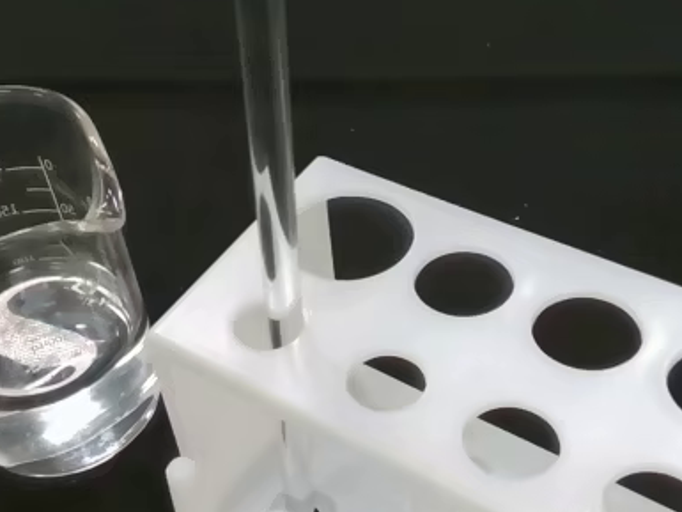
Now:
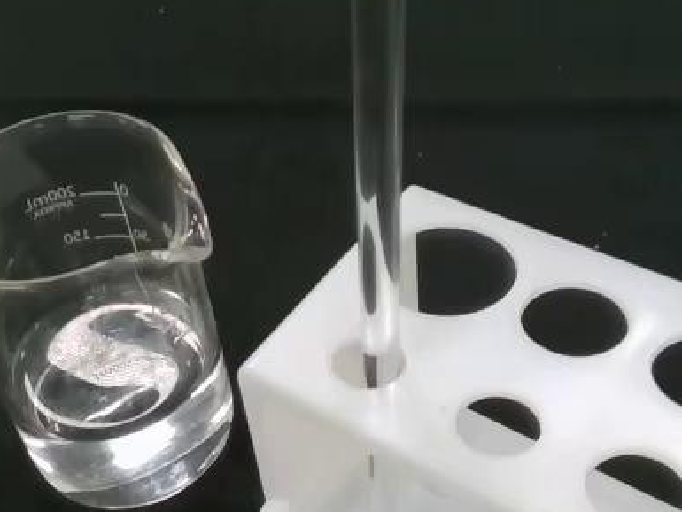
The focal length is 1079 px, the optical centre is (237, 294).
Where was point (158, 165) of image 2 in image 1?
[76, 139]
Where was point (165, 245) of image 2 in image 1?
[82, 216]
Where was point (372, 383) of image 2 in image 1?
[276, 346]
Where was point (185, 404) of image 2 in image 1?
[110, 373]
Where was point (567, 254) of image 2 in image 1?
[461, 220]
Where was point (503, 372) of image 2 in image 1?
[395, 332]
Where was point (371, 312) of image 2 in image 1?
[272, 278]
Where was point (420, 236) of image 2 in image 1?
[330, 204]
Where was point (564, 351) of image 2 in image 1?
[451, 311]
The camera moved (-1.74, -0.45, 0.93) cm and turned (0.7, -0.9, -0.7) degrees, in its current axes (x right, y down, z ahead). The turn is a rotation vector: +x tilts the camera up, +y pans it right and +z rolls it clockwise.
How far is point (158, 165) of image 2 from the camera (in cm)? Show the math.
In image 1: (76, 139)
Lens distortion: small
Corrected for the turn = (76, 139) rotated by (-0.7, 0.9, 0.7) degrees = (95, 151)
Parallax in x = 95 - 158 = -63 px
Pixels from centre = 95 - 237 = -142 px
Depth = (focal length * move right - pixels from centre * move ahead) / parallax = (1079 * (-1.74) - (-142) * 0.93) / (-63) = (-1877.46 - (-132.06)) / (-63) = -1745.4 / (-63) = 27.7 cm
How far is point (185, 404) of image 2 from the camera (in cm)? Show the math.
In image 1: (110, 373)
Lens distortion: small
Corrected for the turn = (110, 373) rotated by (-0.7, 0.9, 0.7) degrees = (126, 385)
Parallax in x = 126 - 185 = -59 px
Pixels from centre = 126 - 237 = -111 px
Depth = (focal length * move right - pixels from centre * move ahead) / parallax = (1079 * (-1.74) - (-111) * 0.93) / (-59) = (-1877.46 - (-103.23)) / (-59) = -1774.23 / (-59) = 30.1 cm
